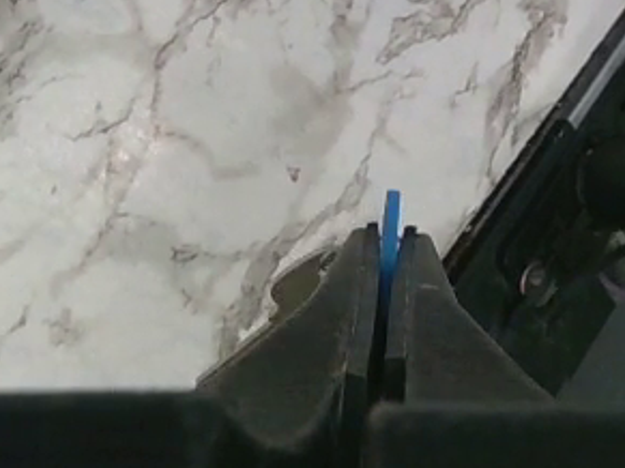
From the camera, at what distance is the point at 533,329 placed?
541mm

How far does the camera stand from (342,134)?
45.1 cm

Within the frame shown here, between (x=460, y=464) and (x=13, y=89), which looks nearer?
(x=460, y=464)

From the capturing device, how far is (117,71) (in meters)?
0.38

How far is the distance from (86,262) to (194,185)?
60 mm

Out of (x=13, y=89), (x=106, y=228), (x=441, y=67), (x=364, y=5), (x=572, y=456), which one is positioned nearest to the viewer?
(x=572, y=456)

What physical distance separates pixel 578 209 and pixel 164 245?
0.916ft

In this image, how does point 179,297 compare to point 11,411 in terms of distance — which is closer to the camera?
point 11,411

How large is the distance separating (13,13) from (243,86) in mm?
109

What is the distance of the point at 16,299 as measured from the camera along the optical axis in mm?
374

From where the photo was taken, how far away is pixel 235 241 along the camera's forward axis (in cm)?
42.5

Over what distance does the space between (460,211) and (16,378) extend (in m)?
0.26

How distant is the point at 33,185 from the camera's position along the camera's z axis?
1.220 feet

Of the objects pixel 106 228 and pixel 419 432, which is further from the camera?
pixel 106 228

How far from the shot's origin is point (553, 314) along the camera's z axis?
21.60 inches

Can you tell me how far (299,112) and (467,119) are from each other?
0.12 metres

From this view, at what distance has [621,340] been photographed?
59.7 cm

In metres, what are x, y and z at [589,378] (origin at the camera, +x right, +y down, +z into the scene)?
(0.195, 0.102, 0.582)

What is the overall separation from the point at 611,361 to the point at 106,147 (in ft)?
1.28

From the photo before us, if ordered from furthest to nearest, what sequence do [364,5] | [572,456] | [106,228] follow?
[364,5]
[106,228]
[572,456]

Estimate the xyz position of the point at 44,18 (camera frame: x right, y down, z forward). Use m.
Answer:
(-0.112, -0.092, 0.365)

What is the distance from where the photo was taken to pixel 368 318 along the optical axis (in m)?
0.10

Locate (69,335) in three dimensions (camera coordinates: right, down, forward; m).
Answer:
(-0.104, 0.043, 0.388)
